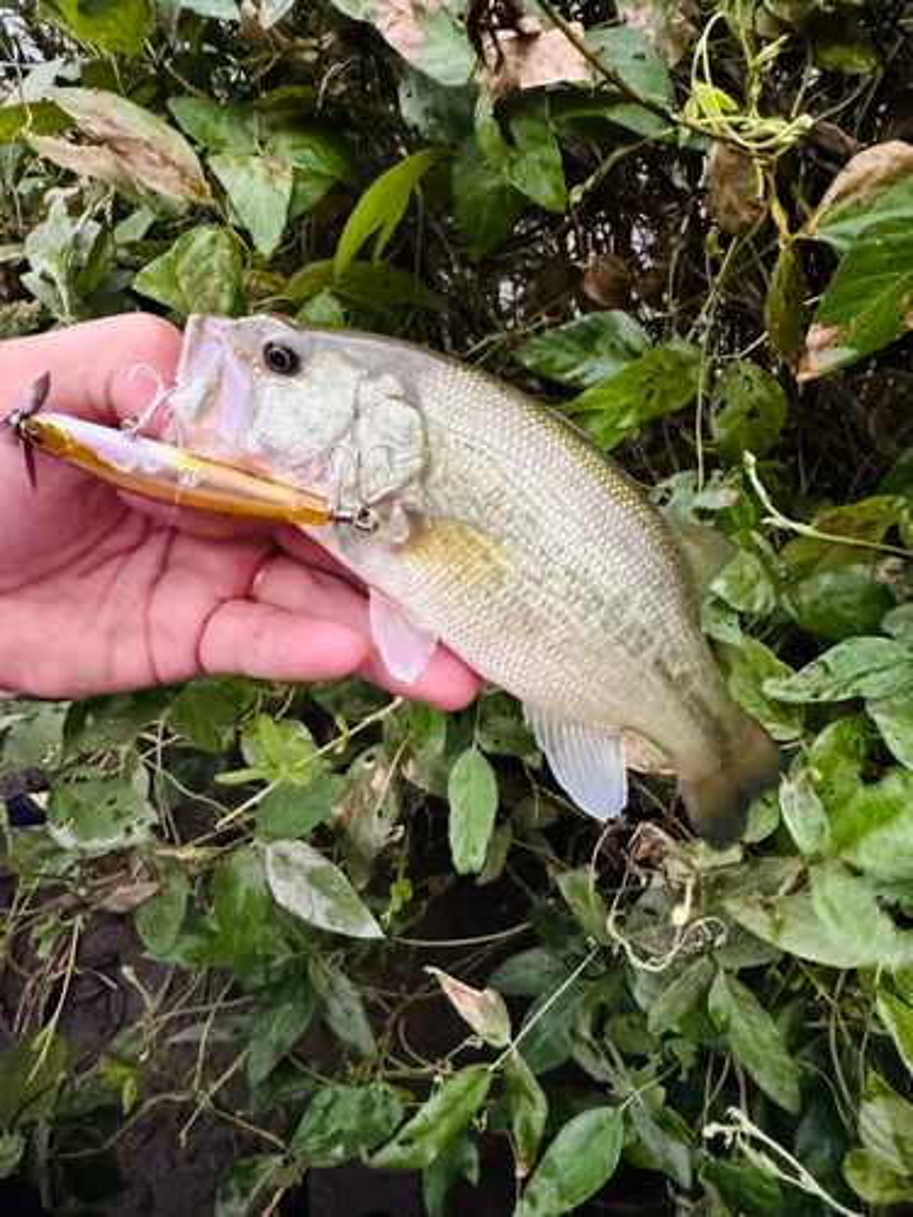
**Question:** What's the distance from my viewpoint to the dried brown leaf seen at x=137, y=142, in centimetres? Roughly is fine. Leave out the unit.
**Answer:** 34

